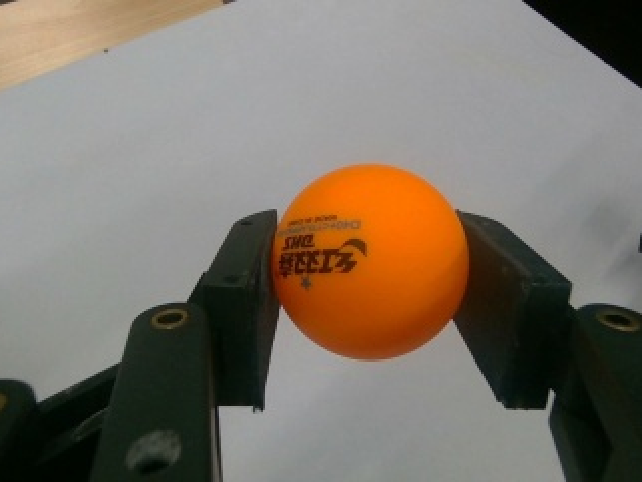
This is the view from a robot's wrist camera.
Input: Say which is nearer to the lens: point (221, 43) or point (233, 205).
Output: point (233, 205)
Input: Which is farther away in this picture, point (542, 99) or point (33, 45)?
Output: point (542, 99)
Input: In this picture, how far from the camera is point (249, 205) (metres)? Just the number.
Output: 0.280
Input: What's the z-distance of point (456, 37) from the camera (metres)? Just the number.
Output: 0.410
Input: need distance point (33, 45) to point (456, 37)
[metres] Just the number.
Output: 0.360
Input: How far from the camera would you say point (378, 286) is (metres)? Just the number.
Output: 0.077
